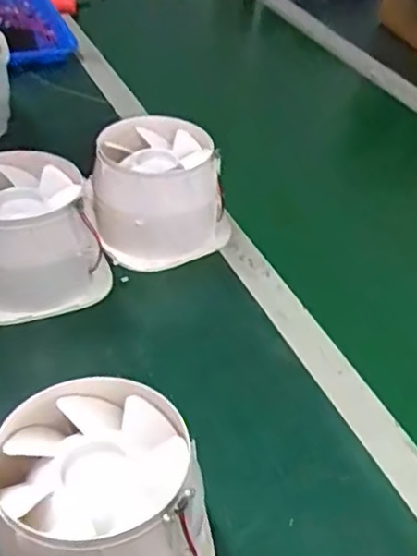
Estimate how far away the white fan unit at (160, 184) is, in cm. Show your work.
Endpoints: (160, 116), (160, 271)
Physical span ≈ 16.2 cm
Apparent span = 271 - 116 = 155 px
Focal length ≈ 650 px
Depth = focal length · physical span / apparent span = 650 · 16.2 / 155 = 67.9 cm
